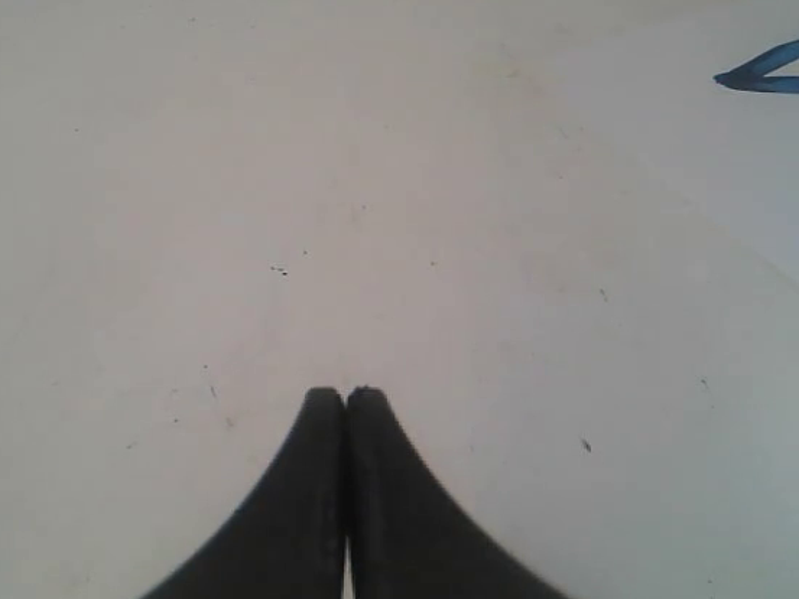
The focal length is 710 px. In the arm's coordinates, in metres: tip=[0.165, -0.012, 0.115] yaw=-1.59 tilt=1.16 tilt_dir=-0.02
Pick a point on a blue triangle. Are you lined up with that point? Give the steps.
Blue triangle: at (763, 70)
Going straight down, the gripper lands: below the picture
Offset right in the picture ≈ 0.258 m
Offset up in the picture ≈ 0.323 m
Picture right, in the arm's axes = (cos(yaw), sin(yaw)) = (cos(-1.59), sin(-1.59)) = (-0.019, -1.000)
Picture up, in the arm's axes = (-sin(yaw), cos(yaw)) = (1.000, -0.019)
Move = offset right × picture right + offset up × picture up = 0.258 × (-0.019, -1.000) + 0.323 × (1.000, -0.019) = (0.318, -0.264) m
Target = tip + move = (0.165, -0.012) + (0.318, -0.264) = (0.483, -0.276) m
Length of the move = √(0.318² + (-0.264)²) = 0.413 m
Lined up (within 0.02 m)? 0.413 ≥ 0.02, so no
